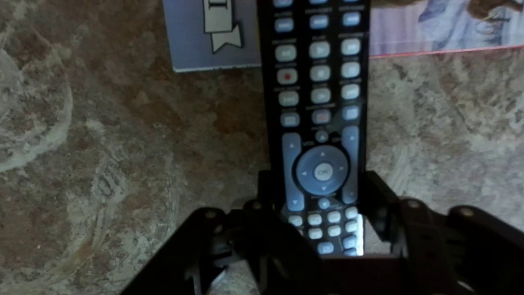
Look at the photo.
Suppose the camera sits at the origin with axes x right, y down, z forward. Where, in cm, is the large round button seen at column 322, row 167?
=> [2.8, 0.8, 14.5]
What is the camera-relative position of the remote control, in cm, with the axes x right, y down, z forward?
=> [2.1, -5.0, 12.5]
